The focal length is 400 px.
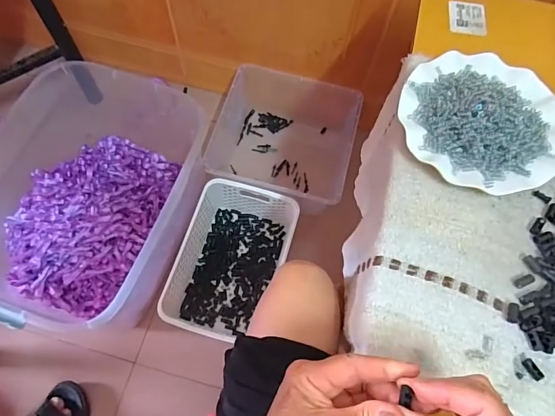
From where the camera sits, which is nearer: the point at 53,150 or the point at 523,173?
the point at 523,173

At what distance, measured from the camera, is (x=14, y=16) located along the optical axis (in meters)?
1.050

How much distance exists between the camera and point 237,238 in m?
0.917

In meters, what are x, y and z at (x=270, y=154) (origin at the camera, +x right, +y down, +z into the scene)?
(-0.018, -0.133, 1.003)

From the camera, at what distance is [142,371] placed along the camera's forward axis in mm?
813

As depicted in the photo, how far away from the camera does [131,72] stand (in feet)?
3.410

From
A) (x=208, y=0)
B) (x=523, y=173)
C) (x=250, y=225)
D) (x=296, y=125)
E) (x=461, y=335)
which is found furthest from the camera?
(x=296, y=125)

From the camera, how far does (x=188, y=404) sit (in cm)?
81.1

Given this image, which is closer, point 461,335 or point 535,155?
point 461,335

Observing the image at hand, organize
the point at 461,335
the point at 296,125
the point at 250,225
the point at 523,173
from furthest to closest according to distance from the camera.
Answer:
the point at 296,125 > the point at 250,225 > the point at 523,173 > the point at 461,335

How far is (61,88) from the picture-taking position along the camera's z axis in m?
1.008

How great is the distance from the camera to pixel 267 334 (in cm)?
41.7

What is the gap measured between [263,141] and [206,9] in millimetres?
322

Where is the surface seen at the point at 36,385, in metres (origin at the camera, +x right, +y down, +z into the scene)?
(-0.492, 0.363, 0.822)

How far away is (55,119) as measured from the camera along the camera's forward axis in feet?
3.350

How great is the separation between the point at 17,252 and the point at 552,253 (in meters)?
0.875

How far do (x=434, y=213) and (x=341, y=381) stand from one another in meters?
0.210

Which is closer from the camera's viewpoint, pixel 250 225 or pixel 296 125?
pixel 250 225

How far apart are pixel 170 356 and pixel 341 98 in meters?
0.689

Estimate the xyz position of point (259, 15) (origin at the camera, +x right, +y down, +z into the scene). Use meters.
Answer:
(-0.036, -0.387, 0.810)

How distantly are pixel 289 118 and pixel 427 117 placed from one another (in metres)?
0.617

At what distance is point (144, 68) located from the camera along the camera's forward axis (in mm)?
1032

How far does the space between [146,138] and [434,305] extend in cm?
89.2
